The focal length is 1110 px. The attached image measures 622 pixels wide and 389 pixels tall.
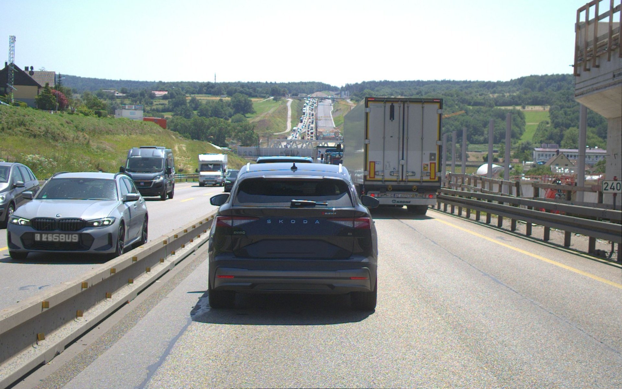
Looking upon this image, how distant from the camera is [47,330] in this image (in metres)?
8.76

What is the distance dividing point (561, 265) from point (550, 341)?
349 inches

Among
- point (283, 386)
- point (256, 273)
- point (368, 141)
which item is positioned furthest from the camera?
point (368, 141)

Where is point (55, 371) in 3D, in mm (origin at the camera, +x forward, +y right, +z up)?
(8426, -1924, -1366)

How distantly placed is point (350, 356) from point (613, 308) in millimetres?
5010

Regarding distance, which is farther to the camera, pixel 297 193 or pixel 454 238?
pixel 454 238

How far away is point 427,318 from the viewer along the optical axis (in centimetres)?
1177

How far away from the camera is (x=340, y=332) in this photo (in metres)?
10.7

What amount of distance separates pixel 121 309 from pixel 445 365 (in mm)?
3973

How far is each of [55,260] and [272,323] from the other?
793 cm

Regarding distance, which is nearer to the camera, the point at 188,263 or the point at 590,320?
the point at 590,320

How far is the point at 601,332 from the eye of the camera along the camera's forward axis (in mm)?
10908

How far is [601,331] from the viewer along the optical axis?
11.1m

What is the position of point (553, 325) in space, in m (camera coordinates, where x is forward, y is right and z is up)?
(11.44, 2.52, -1.38)

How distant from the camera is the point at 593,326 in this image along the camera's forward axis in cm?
1131

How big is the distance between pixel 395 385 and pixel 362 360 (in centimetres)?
96

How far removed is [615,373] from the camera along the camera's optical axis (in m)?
8.59

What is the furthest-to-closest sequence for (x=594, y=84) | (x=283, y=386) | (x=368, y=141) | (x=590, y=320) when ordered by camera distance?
(x=368, y=141)
(x=594, y=84)
(x=590, y=320)
(x=283, y=386)

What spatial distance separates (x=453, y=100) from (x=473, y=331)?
26.5 m

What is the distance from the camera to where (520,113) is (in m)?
54.8

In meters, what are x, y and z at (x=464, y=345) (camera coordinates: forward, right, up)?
(9.96, 1.39, -1.38)

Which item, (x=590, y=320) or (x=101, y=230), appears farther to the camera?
(x=101, y=230)

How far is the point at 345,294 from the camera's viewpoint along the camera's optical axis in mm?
10987
